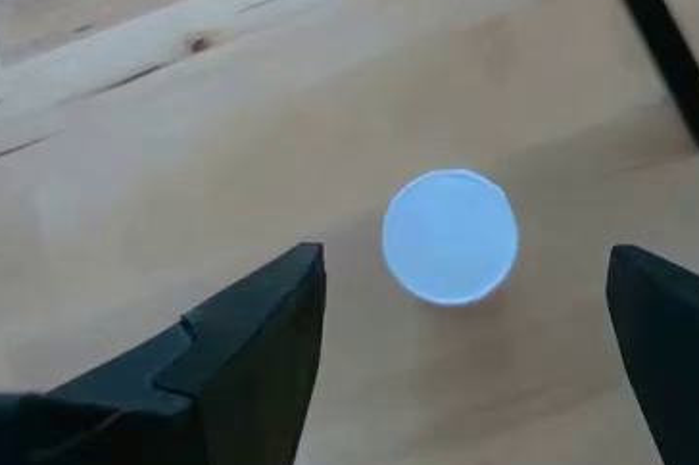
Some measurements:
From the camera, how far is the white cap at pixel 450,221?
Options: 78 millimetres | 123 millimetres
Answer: 123 millimetres
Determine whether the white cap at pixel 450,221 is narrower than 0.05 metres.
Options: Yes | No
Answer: Yes
